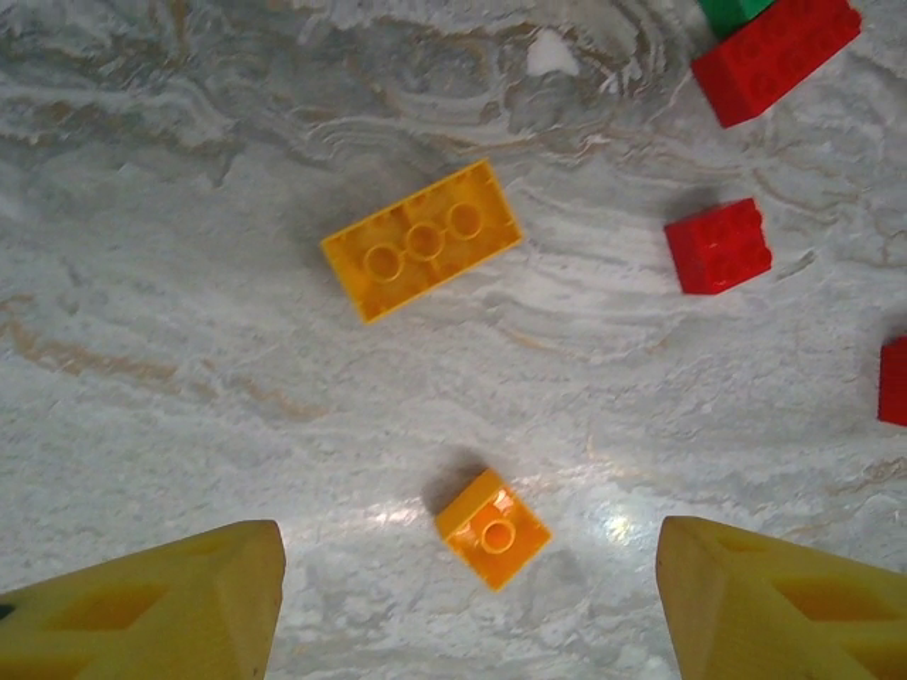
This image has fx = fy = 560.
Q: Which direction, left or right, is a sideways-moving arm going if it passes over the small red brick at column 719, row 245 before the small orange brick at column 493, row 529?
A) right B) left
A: B
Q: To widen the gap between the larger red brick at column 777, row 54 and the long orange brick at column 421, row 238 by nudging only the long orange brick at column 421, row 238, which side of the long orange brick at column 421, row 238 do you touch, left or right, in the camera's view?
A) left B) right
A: B
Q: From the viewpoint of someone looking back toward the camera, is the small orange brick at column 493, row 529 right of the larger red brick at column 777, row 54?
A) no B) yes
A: B
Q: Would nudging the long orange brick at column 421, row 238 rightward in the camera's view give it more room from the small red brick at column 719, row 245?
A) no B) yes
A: A
